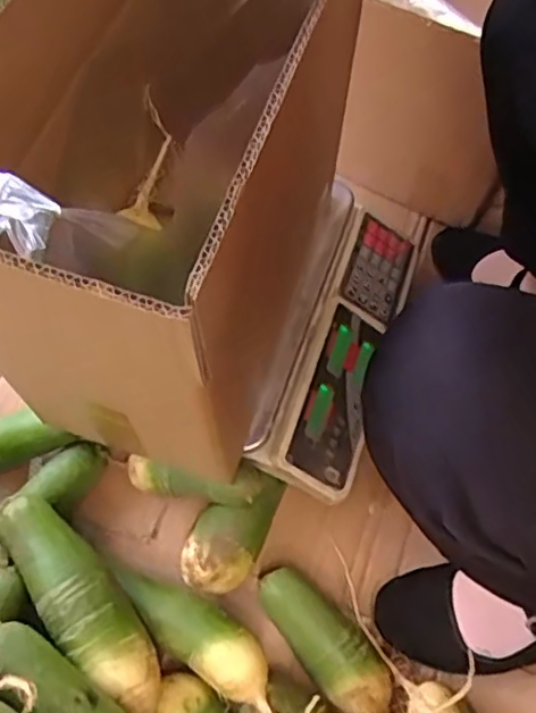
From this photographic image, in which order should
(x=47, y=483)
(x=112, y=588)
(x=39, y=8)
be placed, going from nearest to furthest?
1. (x=39, y=8)
2. (x=112, y=588)
3. (x=47, y=483)

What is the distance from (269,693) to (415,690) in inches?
5.03

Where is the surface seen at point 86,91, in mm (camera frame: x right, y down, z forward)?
(-146, -214, 519)

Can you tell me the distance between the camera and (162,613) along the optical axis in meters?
0.598

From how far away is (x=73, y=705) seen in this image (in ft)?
1.652

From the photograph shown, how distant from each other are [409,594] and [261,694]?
0.167 m

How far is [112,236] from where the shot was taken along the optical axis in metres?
0.359

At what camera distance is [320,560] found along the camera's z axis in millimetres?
690

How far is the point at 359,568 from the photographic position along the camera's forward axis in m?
0.691

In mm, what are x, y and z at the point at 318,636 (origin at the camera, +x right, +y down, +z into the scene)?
(43, 242, 604)

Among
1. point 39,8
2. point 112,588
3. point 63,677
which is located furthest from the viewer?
point 112,588

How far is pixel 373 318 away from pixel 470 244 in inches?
7.28

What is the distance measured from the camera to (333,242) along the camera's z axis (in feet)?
2.396

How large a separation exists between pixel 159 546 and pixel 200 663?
0.131m

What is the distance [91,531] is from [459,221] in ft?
1.839

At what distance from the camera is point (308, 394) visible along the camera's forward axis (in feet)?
2.199

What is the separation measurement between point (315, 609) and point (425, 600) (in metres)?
0.105

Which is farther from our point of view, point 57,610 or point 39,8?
point 57,610

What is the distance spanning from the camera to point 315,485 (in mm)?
661

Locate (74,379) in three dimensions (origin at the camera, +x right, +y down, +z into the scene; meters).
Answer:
(-0.135, 0.016, 0.461)

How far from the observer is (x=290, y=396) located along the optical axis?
0.662 m

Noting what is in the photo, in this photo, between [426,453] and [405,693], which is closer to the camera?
[426,453]

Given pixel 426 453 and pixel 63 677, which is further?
pixel 63 677
